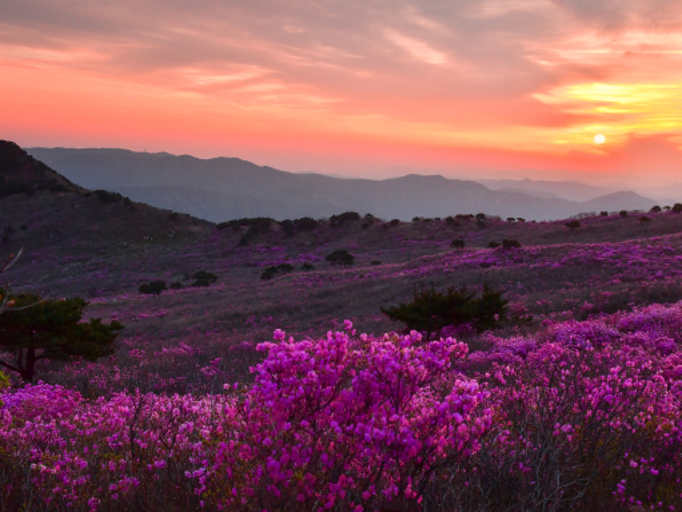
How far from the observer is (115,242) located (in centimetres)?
6667

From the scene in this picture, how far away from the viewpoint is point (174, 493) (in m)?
3.97

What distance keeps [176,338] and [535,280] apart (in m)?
18.1

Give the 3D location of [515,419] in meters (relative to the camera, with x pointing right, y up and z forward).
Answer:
(1.76, -1.64, 4.79)

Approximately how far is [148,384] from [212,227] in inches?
2657

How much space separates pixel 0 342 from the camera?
11.8 m

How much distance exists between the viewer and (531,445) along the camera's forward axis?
4.07m

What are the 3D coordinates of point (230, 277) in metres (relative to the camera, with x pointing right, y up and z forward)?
(-10.55, -2.05, 46.75)

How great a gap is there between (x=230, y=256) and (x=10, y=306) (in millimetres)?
58090

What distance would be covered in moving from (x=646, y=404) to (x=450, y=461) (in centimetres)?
320

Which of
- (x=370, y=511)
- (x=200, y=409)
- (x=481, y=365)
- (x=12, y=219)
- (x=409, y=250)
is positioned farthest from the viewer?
(x=12, y=219)

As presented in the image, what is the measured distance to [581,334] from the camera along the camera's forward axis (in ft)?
36.2

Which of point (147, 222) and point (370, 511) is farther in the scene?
point (147, 222)

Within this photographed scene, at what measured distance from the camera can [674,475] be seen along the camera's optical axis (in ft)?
13.3

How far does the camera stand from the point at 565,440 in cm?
407

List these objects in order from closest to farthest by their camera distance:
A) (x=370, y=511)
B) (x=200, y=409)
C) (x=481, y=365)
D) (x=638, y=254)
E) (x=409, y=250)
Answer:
(x=370, y=511) → (x=200, y=409) → (x=481, y=365) → (x=638, y=254) → (x=409, y=250)

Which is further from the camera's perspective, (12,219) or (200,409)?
(12,219)

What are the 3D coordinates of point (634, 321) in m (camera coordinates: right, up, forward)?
(7.58, -1.69, 12.19)

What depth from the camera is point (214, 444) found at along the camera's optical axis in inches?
168

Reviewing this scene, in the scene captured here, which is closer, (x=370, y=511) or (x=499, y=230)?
(x=370, y=511)

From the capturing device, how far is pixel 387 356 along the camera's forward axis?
345 centimetres

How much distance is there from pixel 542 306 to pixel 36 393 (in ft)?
54.0

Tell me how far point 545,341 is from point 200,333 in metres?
16.6
